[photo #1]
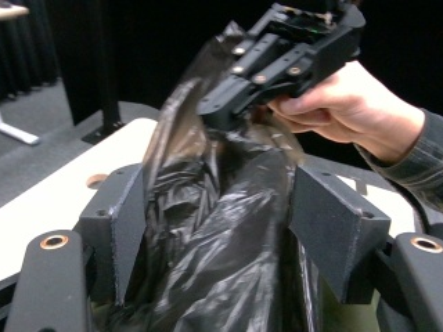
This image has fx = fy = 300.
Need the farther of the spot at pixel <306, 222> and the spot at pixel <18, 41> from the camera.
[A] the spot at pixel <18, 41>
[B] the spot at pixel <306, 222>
A
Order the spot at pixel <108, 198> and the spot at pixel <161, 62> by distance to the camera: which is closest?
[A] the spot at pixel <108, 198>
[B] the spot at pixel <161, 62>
A
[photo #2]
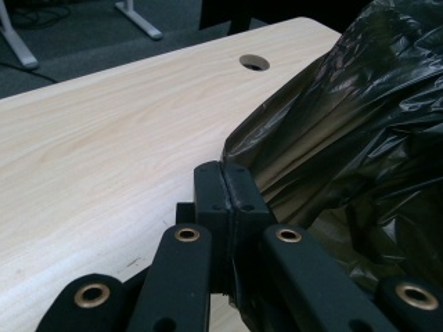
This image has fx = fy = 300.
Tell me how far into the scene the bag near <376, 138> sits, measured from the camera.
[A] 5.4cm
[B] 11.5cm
B
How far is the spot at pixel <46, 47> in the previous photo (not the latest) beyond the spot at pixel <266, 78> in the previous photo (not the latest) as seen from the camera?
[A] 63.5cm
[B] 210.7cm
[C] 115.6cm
B
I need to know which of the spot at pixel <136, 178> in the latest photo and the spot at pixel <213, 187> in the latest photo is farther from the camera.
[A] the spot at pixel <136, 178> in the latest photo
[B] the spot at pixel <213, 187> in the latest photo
A
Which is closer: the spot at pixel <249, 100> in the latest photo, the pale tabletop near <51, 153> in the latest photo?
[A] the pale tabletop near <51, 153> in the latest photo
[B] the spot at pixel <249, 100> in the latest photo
A
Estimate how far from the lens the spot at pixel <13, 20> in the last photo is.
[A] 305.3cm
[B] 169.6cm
B
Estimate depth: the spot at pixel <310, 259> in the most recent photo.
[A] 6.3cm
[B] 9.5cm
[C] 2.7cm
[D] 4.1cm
A
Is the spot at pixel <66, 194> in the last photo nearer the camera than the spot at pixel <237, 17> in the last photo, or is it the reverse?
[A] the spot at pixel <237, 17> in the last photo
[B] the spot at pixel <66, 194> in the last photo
B
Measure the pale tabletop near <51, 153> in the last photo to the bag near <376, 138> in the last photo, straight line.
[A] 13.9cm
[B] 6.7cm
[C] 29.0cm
C
